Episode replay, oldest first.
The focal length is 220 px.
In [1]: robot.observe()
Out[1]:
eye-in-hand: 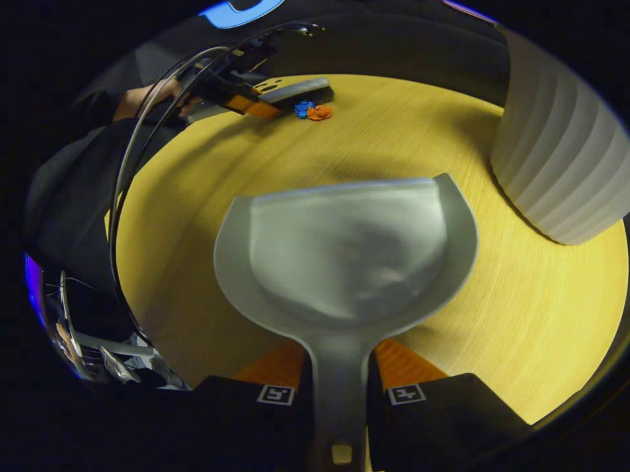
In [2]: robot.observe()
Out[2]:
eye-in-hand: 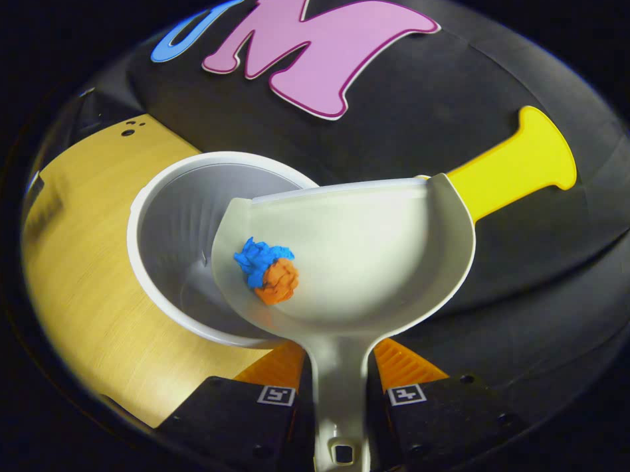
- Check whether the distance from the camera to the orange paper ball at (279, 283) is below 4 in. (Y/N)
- N.
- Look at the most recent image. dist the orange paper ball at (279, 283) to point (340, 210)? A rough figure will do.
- 3 in.
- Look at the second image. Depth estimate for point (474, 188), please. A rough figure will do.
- 8 in.
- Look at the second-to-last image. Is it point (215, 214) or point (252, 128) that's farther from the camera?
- Point (252, 128).
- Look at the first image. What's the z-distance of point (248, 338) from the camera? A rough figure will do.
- 7 in.
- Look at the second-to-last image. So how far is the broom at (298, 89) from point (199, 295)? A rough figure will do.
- 14 in.
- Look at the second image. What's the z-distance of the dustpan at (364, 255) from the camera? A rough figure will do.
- 6 in.
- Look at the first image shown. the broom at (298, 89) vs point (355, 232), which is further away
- The broom at (298, 89).
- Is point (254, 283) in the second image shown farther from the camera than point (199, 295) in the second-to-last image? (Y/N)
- N.
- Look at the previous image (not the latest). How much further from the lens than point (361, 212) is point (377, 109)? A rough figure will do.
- 4 in.
